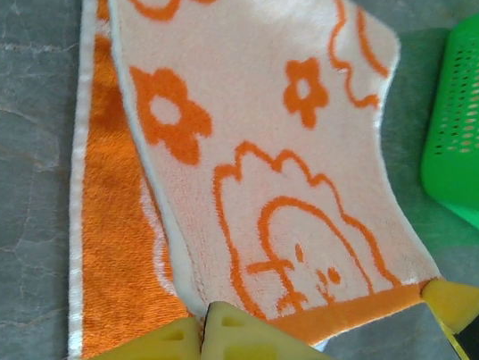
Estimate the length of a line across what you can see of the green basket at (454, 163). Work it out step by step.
Actual span ≈ 19.2 cm
Edge pixels: (454, 29), (454, 211)
Span in pixels = 211 - 29 = 182 px
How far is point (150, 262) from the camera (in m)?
0.192
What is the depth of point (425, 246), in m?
0.383
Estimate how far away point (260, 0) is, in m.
0.221
